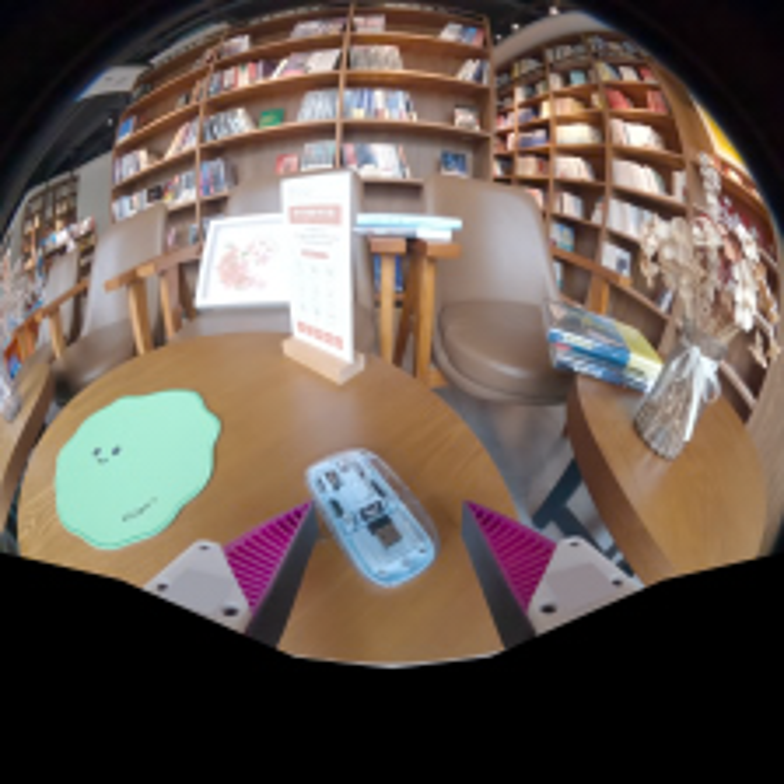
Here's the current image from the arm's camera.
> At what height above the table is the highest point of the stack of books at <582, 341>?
2.0 in
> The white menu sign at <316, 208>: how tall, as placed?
8.2 in
